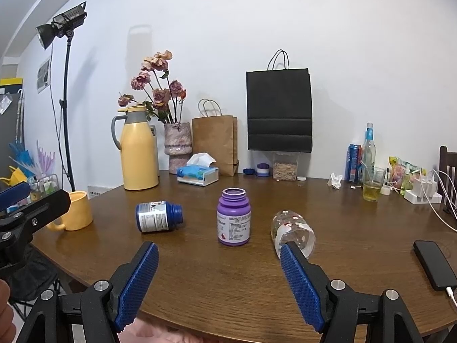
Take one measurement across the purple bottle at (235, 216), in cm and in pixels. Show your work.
Actual size ~ 5.9 cm
Edges: (217, 216), (250, 216)
Size in the image = 250 - 217 = 33 px
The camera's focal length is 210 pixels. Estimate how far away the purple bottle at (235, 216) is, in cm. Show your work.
Depth = focal length * actual size / size in the image = 210 * 5.9 / 33 = 37.5 cm
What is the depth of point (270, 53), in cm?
75.2
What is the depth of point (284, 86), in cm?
67.5
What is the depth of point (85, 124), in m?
1.215
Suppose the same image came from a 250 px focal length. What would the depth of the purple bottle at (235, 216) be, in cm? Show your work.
Depth = focal length * actual size / size in the image = 250 * 5.9 / 33 = 44.7 cm
